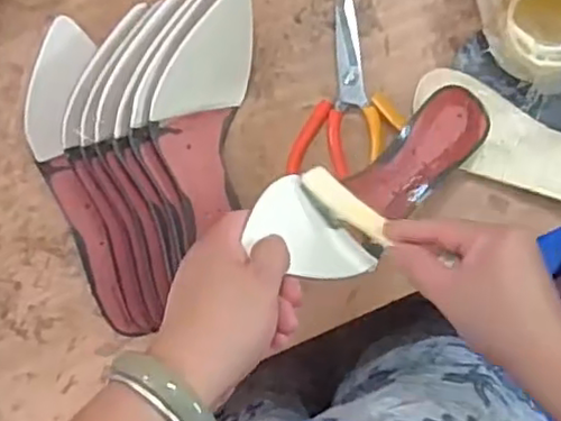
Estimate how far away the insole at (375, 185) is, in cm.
52.2
